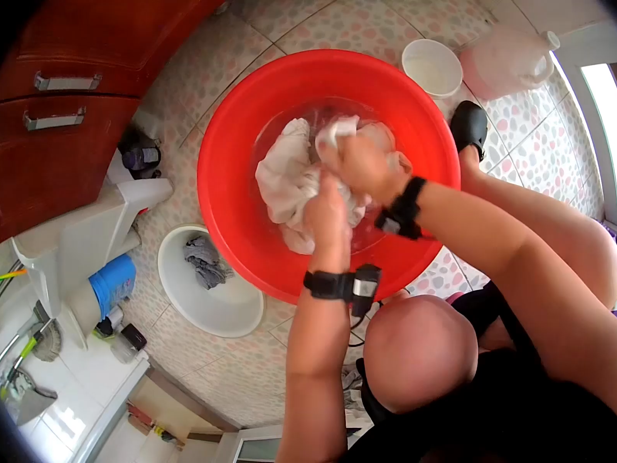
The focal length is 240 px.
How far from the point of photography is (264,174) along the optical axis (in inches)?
18.00

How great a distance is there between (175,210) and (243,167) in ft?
1.141

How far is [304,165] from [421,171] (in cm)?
23.6

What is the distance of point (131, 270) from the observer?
0.779m

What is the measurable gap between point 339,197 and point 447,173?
206mm

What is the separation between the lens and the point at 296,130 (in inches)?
17.78

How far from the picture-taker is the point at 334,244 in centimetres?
30.2

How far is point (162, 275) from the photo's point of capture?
57.9 centimetres

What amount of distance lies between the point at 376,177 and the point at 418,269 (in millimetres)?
220

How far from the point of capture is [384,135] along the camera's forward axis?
1.371ft

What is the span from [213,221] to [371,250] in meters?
0.346

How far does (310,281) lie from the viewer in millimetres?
302

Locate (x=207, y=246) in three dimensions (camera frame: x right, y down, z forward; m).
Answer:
(-0.275, 0.039, 0.599)

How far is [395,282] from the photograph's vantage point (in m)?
0.430

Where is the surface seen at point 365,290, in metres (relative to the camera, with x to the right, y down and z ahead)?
(0.073, 0.076, 0.289)

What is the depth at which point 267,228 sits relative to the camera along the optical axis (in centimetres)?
52.5

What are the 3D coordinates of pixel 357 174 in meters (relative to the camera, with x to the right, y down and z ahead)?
(0.064, -0.075, 0.301)

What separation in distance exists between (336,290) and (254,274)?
235 mm
